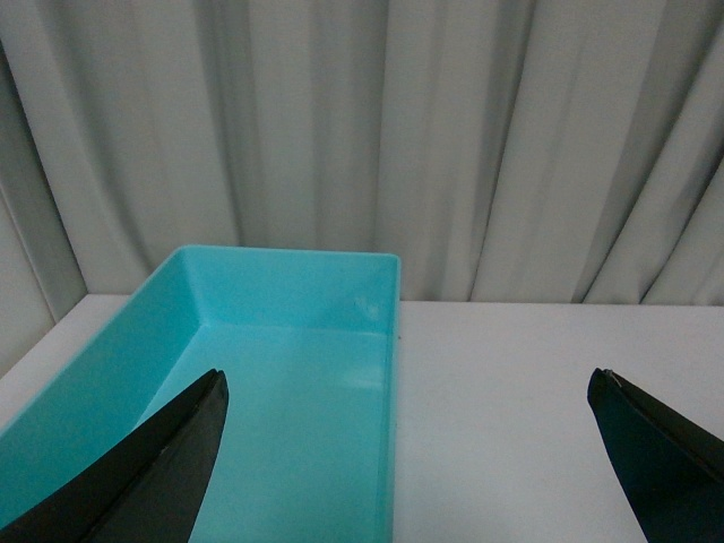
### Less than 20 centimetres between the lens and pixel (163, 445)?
yep

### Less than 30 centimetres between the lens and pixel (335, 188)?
nope

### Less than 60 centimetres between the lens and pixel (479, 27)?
yep

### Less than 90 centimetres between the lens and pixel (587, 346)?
yep

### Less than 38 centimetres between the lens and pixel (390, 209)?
nope

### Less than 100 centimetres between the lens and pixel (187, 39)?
yep

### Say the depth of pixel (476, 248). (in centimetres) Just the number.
54.0

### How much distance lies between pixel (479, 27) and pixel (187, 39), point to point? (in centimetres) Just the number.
26.2

